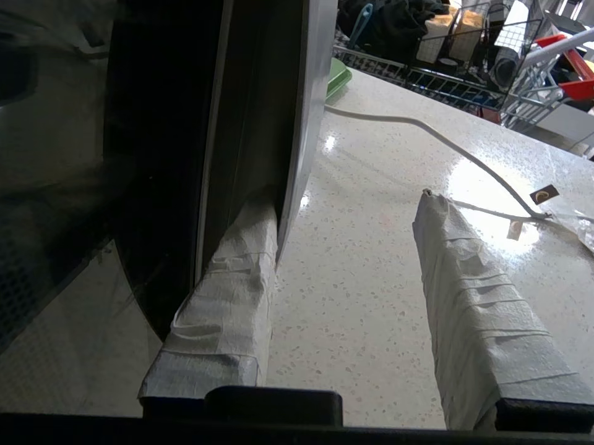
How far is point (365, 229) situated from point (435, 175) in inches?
6.24

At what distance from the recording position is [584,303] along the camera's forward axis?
38.9cm

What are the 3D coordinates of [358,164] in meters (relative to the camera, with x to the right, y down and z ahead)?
(0.073, -0.069, 0.475)

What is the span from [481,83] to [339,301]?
0.919m

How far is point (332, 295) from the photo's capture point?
0.330m

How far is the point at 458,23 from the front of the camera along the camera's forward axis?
3.366ft

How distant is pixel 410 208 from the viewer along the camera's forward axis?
43.8cm

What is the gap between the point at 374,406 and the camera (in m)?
0.264

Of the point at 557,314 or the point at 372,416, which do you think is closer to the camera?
the point at 372,416

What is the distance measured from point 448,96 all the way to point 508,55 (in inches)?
6.54

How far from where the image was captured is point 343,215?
40.8 cm

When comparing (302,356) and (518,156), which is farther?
(518,156)

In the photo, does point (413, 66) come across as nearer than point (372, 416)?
No

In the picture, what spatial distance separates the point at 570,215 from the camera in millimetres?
478

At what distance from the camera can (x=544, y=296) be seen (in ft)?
1.256

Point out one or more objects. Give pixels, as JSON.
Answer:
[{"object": "silver handle strip", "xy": [304, 111]}, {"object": "white cable", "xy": [441, 138]}]

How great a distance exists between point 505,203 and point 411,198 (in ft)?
0.439

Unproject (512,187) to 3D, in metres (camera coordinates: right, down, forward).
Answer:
(0.260, -0.042, 0.474)
